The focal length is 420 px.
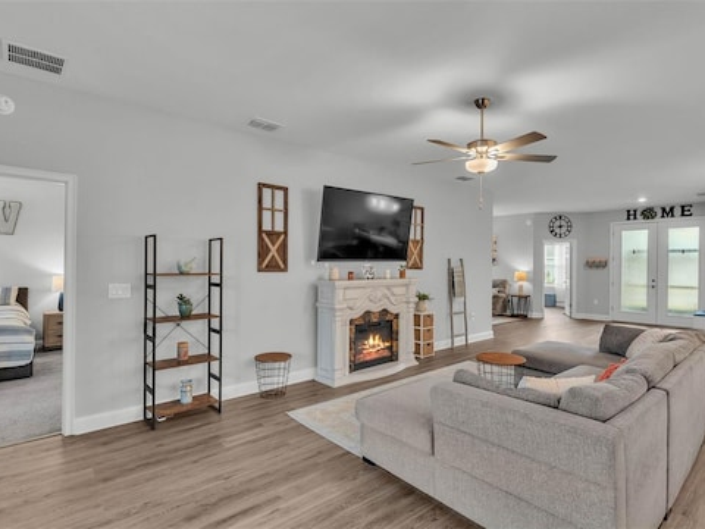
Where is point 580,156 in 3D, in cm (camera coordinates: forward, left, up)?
(512, -279, 132)

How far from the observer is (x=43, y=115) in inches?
128

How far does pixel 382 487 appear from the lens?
8.56 ft

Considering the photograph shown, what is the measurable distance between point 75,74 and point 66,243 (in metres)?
1.26

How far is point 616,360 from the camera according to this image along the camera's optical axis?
4026 millimetres

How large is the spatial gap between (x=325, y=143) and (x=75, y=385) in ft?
10.7

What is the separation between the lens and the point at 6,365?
4696mm

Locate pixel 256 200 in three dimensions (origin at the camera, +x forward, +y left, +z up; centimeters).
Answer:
(443, 100, 67)

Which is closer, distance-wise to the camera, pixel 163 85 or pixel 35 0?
pixel 35 0

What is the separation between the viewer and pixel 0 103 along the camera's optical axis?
306 centimetres

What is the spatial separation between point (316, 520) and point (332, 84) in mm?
2894

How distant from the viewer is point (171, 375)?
3.90 m

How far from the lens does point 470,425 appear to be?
2.11m

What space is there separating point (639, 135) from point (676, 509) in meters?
3.50

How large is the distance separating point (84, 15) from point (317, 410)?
334cm

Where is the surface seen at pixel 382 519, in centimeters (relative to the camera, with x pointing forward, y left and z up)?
(229, -16, -138)

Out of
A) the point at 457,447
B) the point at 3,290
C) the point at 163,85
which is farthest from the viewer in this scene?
the point at 3,290

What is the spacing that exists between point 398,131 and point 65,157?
9.58 ft

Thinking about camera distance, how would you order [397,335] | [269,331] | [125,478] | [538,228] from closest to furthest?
[125,478]
[269,331]
[397,335]
[538,228]

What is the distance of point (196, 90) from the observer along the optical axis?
3.34 metres

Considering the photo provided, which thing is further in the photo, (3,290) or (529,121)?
(3,290)

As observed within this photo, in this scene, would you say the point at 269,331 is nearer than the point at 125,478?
No

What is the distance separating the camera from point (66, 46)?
2708 mm
